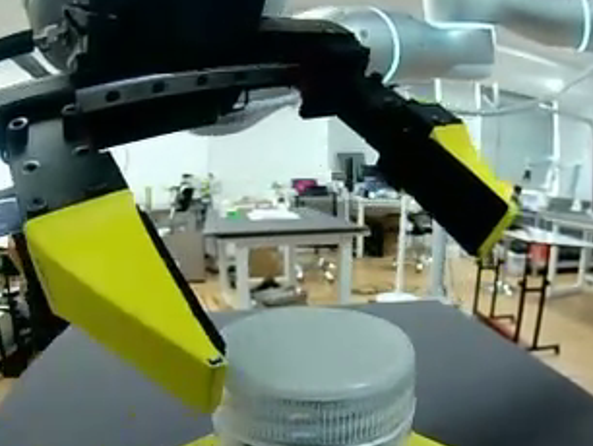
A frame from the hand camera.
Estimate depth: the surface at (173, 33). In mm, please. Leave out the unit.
125

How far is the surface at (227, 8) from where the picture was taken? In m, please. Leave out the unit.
0.128

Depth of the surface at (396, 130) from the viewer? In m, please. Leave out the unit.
0.145

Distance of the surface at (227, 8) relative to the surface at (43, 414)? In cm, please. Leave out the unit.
40.0

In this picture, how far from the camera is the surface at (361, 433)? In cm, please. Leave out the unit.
7.1

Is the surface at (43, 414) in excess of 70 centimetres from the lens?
no

